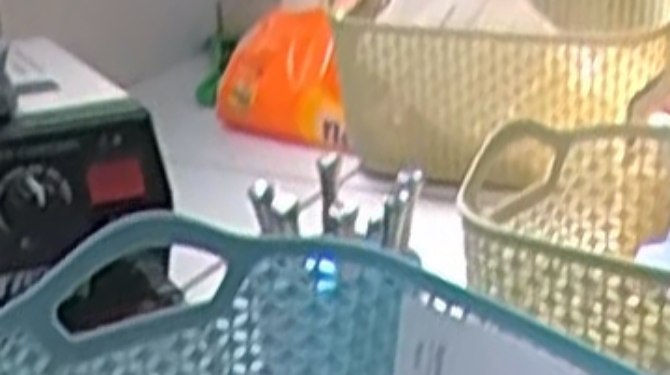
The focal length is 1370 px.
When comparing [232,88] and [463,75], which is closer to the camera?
[463,75]

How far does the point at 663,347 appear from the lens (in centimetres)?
36.1

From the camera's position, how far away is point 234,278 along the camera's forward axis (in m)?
0.350

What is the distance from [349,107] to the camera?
2.150ft

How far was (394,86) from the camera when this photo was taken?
628 millimetres

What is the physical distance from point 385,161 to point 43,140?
211 mm

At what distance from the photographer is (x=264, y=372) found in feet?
1.196

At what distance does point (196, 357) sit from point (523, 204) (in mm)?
144

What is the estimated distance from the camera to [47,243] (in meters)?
0.485

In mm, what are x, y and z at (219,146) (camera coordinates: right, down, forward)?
(-60, -21, 731)

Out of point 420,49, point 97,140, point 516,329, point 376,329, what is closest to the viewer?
point 516,329

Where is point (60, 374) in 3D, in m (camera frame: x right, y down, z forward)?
(-0.063, 0.043, 0.321)

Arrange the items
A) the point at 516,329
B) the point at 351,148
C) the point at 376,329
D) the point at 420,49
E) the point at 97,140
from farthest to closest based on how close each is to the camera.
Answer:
the point at 351,148
the point at 420,49
the point at 97,140
the point at 376,329
the point at 516,329

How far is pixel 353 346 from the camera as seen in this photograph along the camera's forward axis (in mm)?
361

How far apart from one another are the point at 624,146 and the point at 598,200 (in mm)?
22

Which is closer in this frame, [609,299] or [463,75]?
[609,299]

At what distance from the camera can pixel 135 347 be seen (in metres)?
0.336

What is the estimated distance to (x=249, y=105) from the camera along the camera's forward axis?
71.6cm

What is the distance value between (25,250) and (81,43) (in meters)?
0.382

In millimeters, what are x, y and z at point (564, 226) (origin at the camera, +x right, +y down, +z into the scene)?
(79, 13, 471)

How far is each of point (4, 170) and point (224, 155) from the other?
0.803 ft

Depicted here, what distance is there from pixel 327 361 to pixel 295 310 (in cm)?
1.6
